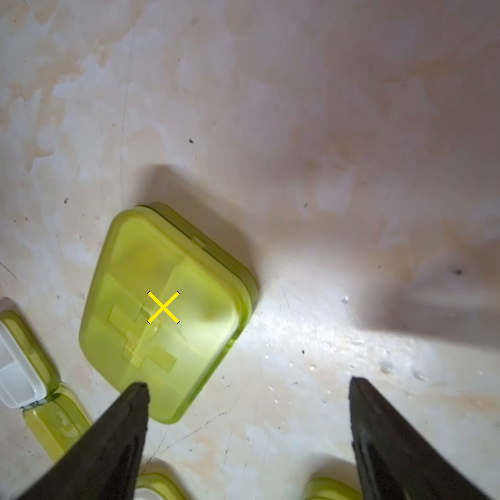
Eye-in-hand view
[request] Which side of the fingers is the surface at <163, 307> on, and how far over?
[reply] Close to 36 mm left.
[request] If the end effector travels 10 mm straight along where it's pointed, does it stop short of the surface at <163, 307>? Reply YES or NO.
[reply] YES.
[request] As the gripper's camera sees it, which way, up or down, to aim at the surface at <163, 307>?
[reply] Up, toward the surface at <163, 307>.
